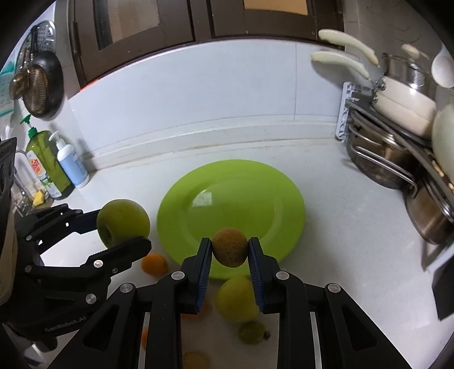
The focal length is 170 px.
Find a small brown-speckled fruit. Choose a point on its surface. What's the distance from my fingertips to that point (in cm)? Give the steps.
Where the fingertips would meet: at (231, 243), depth ≈ 12.9 cm
Small brown-speckled fruit: at (230, 247), depth ≈ 11.2 cm
Ahead = object depth - fingertip depth = 11.2 - 12.9 = -1.7 cm
Right of the fingertips ≈ 0.0 cm
Down from the fingertips ≈ -0.2 cm
Total distance = sqrt(ahead^2 + right^2 + down^2) = sqrt((-1.7)^2 + 0.0^2 + (-0.2)^2) = 1.7 cm
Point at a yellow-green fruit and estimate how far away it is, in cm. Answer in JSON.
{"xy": [237, 297], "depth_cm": 14.0}
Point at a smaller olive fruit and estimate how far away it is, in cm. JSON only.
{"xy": [251, 332], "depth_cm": 13.0}
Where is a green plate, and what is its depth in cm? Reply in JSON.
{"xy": [231, 210], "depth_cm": 26.6}
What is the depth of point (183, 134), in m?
0.39
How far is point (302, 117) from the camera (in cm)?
37.9
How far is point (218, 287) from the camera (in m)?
0.19
